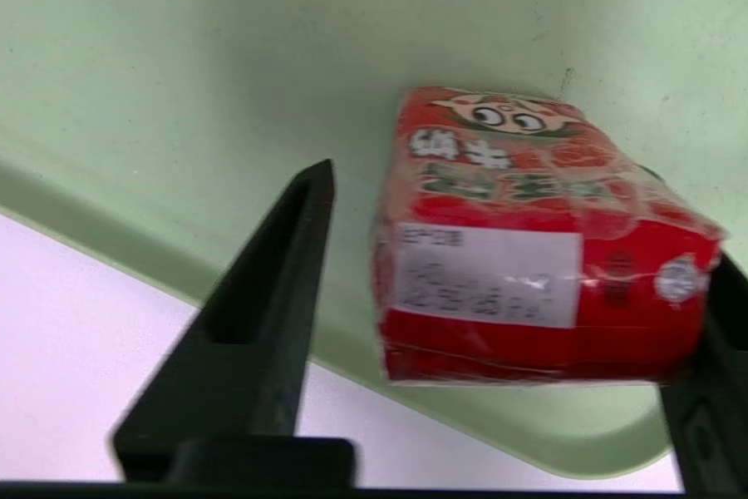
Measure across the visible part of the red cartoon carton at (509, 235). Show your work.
Actual span ≈ 4.7 cm
Edges: (375, 232), (719, 242)
Span in pixels = √((719 − 375)² + (242 − 232)²) = 344 px
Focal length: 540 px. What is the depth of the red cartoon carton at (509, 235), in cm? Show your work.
Depth = focal length × actual span / span in pixels = 540 × 4.7 / 344 = 7.4 cm
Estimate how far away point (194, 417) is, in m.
0.066
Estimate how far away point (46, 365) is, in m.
0.187
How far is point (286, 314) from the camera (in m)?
0.084
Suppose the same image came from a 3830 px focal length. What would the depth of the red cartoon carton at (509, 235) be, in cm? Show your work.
Depth = focal length × actual span / span in pixels = 3830 × 4.7 / 344 = 52.3 cm
